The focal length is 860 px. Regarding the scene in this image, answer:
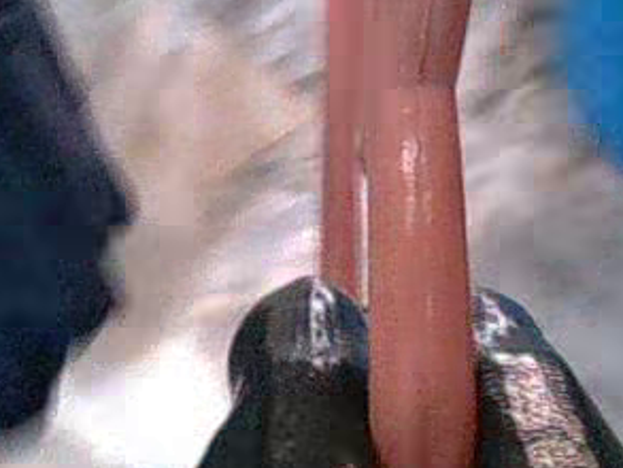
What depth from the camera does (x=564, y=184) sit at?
1.05 metres

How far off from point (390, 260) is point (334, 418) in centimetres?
1.4

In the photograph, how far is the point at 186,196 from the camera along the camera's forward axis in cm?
101.3

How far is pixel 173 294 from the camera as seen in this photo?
93.7 cm

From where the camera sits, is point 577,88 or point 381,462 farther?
point 577,88

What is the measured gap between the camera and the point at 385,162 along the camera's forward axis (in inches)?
3.00

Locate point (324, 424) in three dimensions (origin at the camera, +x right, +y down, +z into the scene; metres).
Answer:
(0.001, 0.015, 0.065)

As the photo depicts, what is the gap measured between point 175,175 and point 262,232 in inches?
5.17

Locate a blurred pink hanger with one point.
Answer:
[407, 101]

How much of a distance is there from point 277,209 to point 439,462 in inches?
37.30

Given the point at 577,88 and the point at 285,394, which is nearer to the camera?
the point at 285,394

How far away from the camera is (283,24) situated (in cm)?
119.4

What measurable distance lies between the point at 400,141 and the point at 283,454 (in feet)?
0.10

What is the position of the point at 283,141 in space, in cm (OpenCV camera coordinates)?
(-3.4, -11.1, 107.3)

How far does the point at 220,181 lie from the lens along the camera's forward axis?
3.380 feet

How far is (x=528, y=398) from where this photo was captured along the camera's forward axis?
6.8cm

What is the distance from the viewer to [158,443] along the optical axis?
0.85 metres
